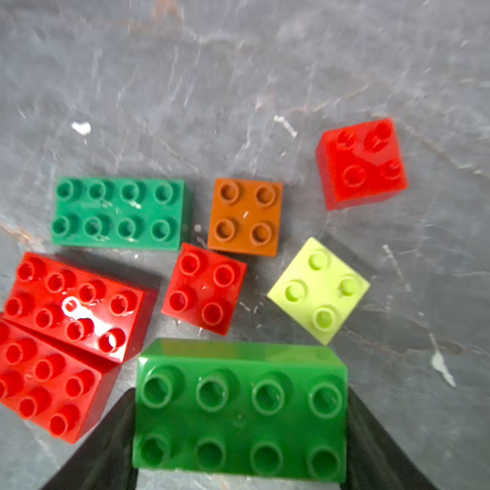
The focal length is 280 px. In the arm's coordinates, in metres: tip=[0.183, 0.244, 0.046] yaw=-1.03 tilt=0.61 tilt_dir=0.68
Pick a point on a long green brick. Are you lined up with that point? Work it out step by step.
Long green brick: at (240, 419)
Spot straight below the gripper: (240, 401)
Offset right in the picture ≈ 0.002 m
Offset up in the picture ≈ 0.001 m
Picture right, in the arm's axes = (cos(yaw), sin(yaw)) = (cos(-1.03), sin(-1.03)) = (0.515, -0.857)
Picture up, in the arm's axes = (-sin(yaw), cos(yaw)) = (0.857, 0.515)
Move = offset right * picture right + offset up * picture up = 0.002 * (0.515, -0.857) + 0.001 * (0.857, 0.515) = (0.002, -0.001) m
New position = tip + move = (0.183, 0.244) + (0.002, -0.001) = (0.185, 0.243) m
Length of the move = sqrt(0.002^2 + (-0.001)^2) = 0.002 m
Lined up (within 0.02 m)? 0.002 < 0.02, so yes
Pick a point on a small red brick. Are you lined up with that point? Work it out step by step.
Small red brick: at (205, 288)
Spot straight below the gripper: (240, 401)
Offset right in the picture ≈ -0.018 m
Offset up in the picture ≈ 0.036 m
Picture right, in the arm's axes = (cos(yaw), sin(yaw)) = (cos(-1.03), sin(-1.03)) = (0.515, -0.857)
Picture up, in the arm's axes = (-sin(yaw), cos(yaw)) = (0.857, 0.515)
Move = offset right * picture right + offset up * picture up = -0.018 * (0.515, -0.857) + 0.036 * (0.857, 0.515) = (0.022, 0.034) m
New position = tip + move = (0.183, 0.244) + (0.022, 0.034) = (0.205, 0.278) m
Length of the move = sqrt(0.022^2 + 0.034^2) = 0.040 m
Lined up (within 0.02 m)? 0.040 >= 0.02, so no
